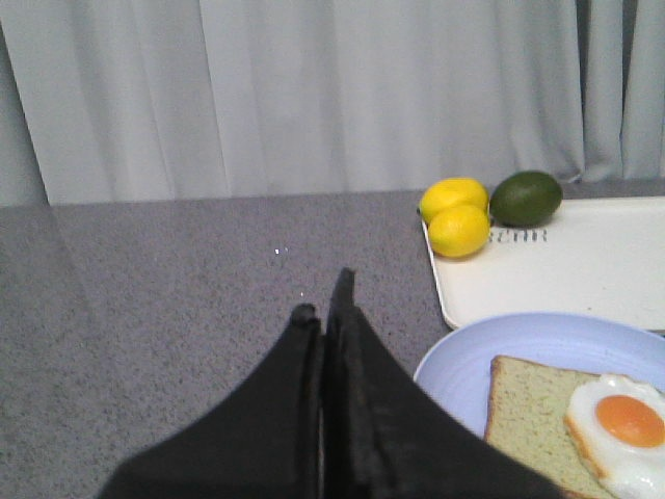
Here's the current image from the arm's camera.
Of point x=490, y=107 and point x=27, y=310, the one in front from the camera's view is point x=27, y=310.
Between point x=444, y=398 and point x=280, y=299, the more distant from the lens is point x=280, y=299.
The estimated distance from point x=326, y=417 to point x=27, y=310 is 55.3 centimeters.
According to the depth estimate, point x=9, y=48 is 70.7 centimeters from the camera.
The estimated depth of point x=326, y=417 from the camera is 10.3 centimeters.
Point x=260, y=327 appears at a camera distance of 48.8 centimeters.
